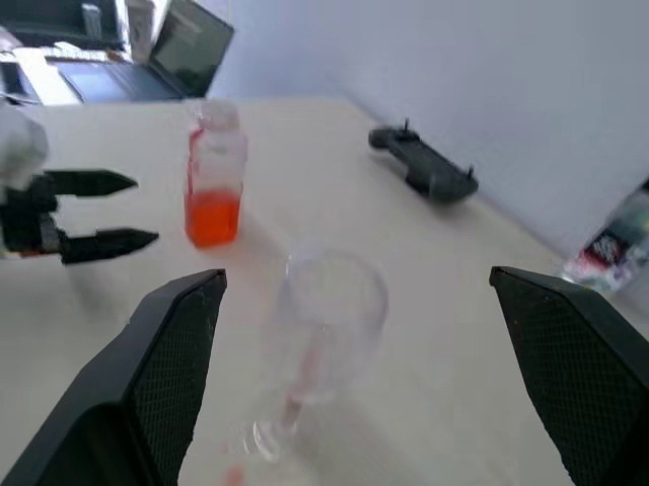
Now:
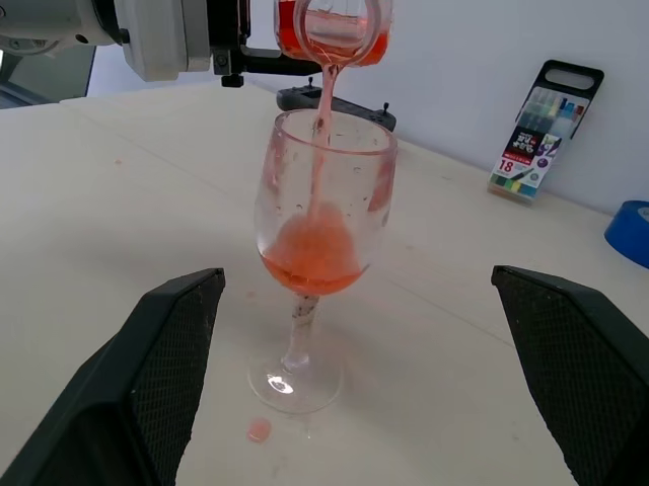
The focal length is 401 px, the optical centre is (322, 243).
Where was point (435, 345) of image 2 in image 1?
[419, 448]
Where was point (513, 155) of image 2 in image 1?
[590, 256]
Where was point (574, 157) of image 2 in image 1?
out of view
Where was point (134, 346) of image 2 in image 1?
on the gripper
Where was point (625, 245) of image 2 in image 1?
out of view
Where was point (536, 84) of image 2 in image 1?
[641, 191]
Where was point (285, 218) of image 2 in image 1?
[286, 332]
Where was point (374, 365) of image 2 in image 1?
[354, 449]
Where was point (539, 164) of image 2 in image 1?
[615, 275]
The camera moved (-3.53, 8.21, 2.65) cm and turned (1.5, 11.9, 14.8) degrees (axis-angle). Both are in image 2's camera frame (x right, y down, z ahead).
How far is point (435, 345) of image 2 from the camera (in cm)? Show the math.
Same point in image 1: (419, 448)
Lens distortion: small
Corrected for the turn = (419, 448) rotated by (-1.5, -11.9, -14.8) degrees = (384, 432)
Shift in y = 432 - 345 = 87 px
Pixels from centre = 432 - 243 = 189 px
Depth = (focal length * move down - pixels from centre * move ahead) / shift = (401 * 8.21 - 189 * 2.65) / 87 = (3292.21 - 500.85) / 87 = 2791.36 / 87 = 32.1 cm
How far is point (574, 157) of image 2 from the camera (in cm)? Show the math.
Same point in image 1: out of view, so can't triangulate
Estimated depth: about 59.5 cm
